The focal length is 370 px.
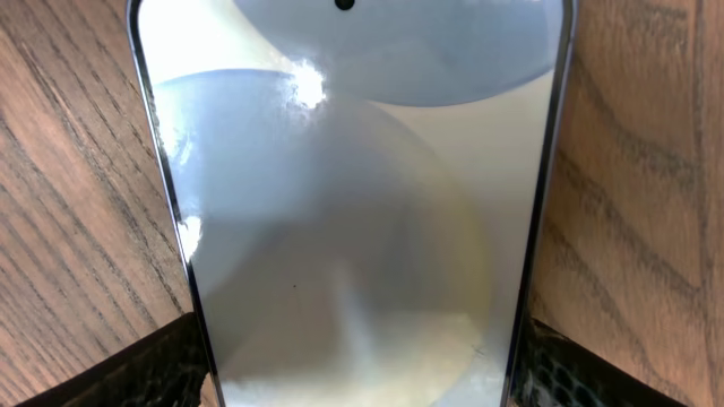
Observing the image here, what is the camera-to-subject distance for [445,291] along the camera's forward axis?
3.04 inches

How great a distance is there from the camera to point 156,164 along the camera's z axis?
0.268ft

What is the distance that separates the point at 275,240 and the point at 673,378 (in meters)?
0.12

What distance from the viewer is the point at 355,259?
0.07 meters

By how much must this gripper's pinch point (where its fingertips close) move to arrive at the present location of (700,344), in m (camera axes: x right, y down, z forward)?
(0.092, 0.004, 0.003)

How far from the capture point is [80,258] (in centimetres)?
9.1

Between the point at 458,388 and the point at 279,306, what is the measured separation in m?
0.05

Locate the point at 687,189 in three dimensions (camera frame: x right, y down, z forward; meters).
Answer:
(0.073, -0.003, 0.082)

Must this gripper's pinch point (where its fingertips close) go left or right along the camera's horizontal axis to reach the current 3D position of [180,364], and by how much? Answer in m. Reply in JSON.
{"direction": "left", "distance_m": 0.041}

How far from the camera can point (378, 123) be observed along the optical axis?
0.07 m

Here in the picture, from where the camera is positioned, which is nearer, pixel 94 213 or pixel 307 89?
pixel 307 89

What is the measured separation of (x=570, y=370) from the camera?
0.232ft

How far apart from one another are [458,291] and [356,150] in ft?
0.12

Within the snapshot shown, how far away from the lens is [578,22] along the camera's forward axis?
0.231ft

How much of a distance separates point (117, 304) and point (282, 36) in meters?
0.08

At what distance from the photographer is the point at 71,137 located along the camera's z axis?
8.0 centimetres

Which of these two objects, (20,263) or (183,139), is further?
(20,263)

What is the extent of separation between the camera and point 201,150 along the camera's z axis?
7.0 centimetres

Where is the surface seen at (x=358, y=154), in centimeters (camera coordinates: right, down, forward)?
(-0.1, -0.9, 6.8)

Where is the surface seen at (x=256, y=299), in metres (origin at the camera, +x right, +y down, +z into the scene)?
(-0.023, 0.021, 0.080)

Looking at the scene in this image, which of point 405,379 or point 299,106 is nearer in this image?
point 299,106

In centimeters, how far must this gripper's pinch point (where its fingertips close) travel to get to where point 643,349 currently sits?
7.8

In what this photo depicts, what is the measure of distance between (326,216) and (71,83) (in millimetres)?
60
